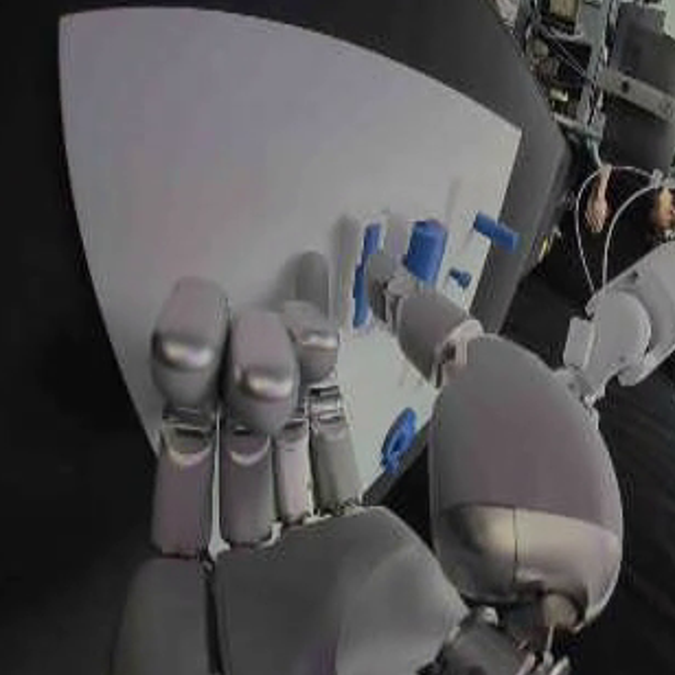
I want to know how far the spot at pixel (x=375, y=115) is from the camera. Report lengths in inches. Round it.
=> 5 inches
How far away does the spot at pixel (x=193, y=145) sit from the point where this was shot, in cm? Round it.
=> 8 centimeters
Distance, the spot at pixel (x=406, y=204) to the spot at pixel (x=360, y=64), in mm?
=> 76 millimeters
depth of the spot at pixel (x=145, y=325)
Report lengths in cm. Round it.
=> 9 centimeters
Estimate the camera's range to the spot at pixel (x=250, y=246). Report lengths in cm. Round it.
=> 11 centimeters
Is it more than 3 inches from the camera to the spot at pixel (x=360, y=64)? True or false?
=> True
